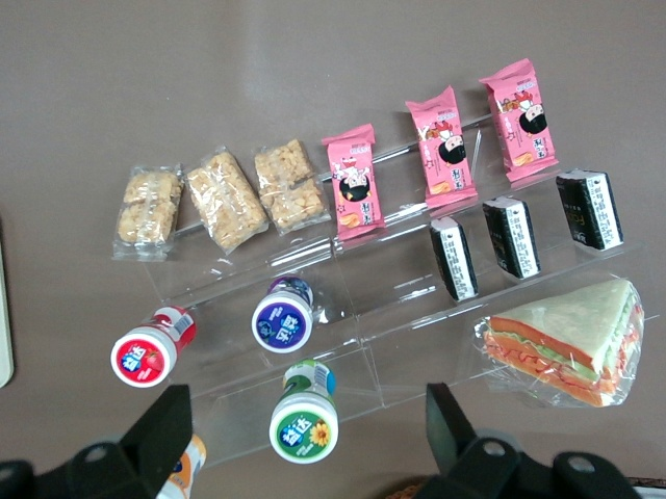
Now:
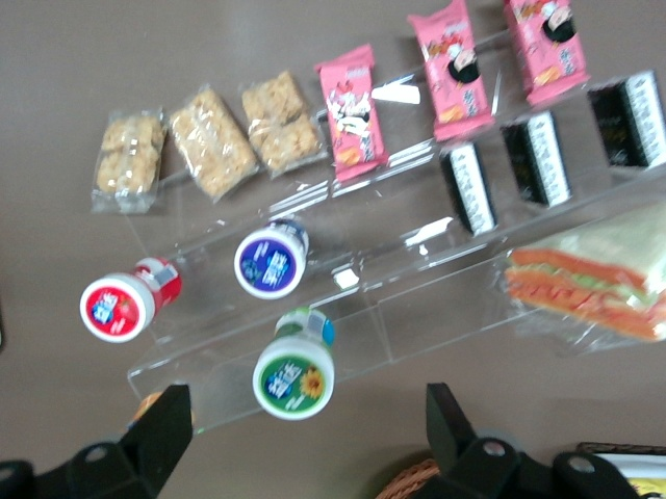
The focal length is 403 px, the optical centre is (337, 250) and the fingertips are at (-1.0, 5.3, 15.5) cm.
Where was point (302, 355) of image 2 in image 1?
[313, 411]
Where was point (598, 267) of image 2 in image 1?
[557, 343]
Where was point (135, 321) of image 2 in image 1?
[161, 370]
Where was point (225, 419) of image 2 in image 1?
[233, 454]
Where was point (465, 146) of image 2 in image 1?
[453, 226]
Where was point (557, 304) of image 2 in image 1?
[525, 366]
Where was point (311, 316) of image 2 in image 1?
[316, 369]
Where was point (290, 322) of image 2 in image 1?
[299, 375]
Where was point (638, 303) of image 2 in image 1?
[587, 376]
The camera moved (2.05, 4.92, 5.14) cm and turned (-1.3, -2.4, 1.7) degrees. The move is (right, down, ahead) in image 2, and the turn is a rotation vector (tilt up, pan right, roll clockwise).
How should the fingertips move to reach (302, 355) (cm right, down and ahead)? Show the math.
Match in image 1: (313, 411)
Lens distortion: small
Without the rotation = (313, 411) rotated by (1.3, 2.4, -1.7) degrees = (335, 401)
Shift in y = 401 - 355 = 46 px
Pixels from centre = 401 - 250 = 151 px
Depth = (focal length * move down - pixels from centre * move ahead) / shift = (403 * 4.92 - 151 * 5.14) / 46 = (1982.76 - 776.14) / 46 = 1206.62 / 46 = 26.2 cm
Right of the camera = (x - centre x) * depth / focal length = (302 - 337) * 26.2 / 403 = -2.3 cm
Down from the camera = (y - centre y) * depth / focal length = (355 - 250) * 26.2 / 403 = 6.8 cm
Offset = (right, down, depth) - fingertips = (-2.3, 6.8, 26.2) - (-1.0, 5.3, 15.5) = (-1.3, 1.5, 10.7) cm
Between the fingers? no
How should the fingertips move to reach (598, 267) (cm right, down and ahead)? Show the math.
Match in image 1: (557, 343)
Lens distortion: small
Without the rotation = (557, 343) rotated by (1.3, 2.4, -1.7) degrees = (581, 329)
Shift in y = 329 - 267 = 62 px
Pixels from centre = 329 - 250 = 79 px
Depth = (focal length * move down - pixels from centre * move ahead) / shift = (403 * 4.92 - 79 * 5.14) / 62 = (1982.76 - 406.06) / 62 = 1576.7 / 62 = 25.4 cm
Right of the camera: about 16.7 cm
Down from the camera: about 1.1 cm
Offset = (right, down, depth) - fingertips = (16.7, 1.1, 25.4) - (-1.0, 5.3, 15.5) = (17.7, -4.2, 9.9) cm
Between the fingers? no
